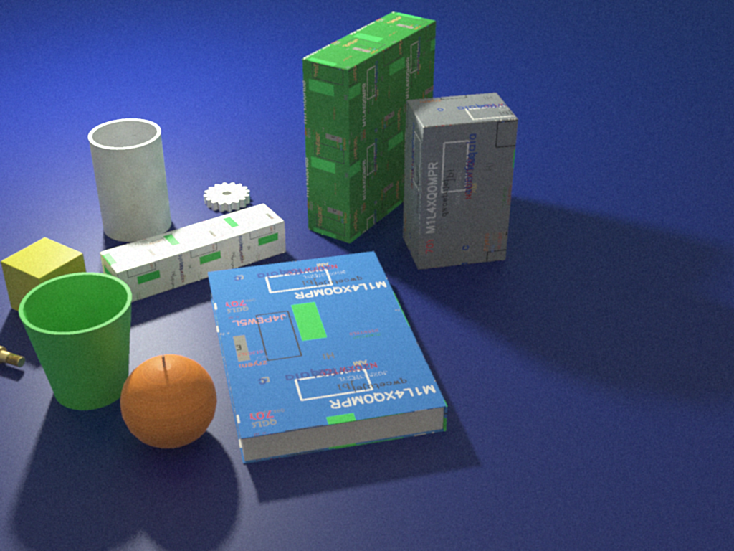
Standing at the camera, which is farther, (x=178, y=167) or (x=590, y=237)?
(x=178, y=167)

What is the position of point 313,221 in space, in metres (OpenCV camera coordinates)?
(-0.058, -0.059, 1.082)

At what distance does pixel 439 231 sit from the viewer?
3.298 ft

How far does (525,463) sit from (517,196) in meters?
0.44

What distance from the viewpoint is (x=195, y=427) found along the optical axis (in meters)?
0.78

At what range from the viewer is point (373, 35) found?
3.419ft

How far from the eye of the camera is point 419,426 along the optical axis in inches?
32.02

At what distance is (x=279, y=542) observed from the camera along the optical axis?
0.72 meters

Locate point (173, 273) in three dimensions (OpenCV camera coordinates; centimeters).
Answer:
(-19.0, -0.2, 98.7)

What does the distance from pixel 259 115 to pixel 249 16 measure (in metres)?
0.41

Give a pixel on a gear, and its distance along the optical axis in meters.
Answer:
(226,197), 1.133 meters

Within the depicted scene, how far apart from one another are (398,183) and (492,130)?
0.19 metres

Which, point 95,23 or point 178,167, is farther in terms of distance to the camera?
point 95,23

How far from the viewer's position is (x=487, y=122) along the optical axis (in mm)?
950

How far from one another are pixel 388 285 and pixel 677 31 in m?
0.93

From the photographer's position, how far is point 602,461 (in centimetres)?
79.0

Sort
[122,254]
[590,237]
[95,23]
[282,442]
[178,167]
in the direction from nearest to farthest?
[282,442] → [122,254] → [590,237] → [178,167] → [95,23]

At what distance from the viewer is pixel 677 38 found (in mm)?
1606
